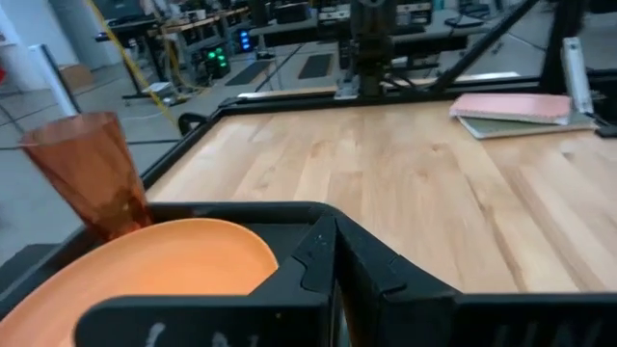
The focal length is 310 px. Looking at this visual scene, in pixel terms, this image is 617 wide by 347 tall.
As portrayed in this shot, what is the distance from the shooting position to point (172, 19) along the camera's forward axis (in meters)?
4.64

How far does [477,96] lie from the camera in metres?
0.66

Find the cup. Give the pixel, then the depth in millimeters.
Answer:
(92, 173), 327 millimeters

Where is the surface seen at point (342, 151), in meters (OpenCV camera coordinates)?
(0.056, -0.045, 0.558)

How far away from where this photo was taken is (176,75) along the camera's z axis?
16.879 feet

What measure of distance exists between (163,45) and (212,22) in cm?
103.2

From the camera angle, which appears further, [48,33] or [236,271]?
[48,33]

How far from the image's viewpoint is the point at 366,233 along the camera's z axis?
8.6 cm

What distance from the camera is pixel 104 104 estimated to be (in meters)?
4.83

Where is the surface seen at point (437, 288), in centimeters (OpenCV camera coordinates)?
(2.3, 2.1, 5.8)

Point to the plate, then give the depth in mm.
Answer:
[165, 265], 363 mm

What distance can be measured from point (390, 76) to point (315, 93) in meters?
0.19

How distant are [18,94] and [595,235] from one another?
712.6 cm

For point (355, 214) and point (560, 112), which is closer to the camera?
point (355, 214)

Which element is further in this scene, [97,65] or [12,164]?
[97,65]

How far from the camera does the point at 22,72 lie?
504.9 centimetres

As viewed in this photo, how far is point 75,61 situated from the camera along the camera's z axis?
5355mm

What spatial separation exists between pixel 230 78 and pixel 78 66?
2574 mm

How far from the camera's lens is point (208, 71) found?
18.004 ft
